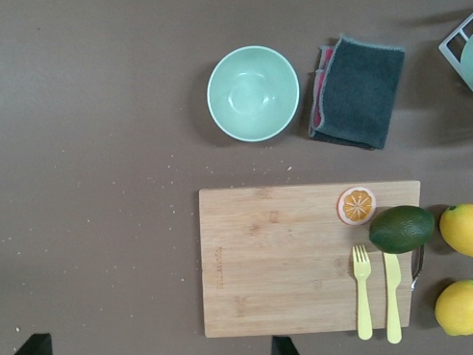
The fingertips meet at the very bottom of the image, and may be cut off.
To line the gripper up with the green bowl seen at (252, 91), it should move 101 mm right and 181 mm up.
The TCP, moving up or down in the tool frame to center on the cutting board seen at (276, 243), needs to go 39 mm down.
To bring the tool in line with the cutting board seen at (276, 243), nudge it right.
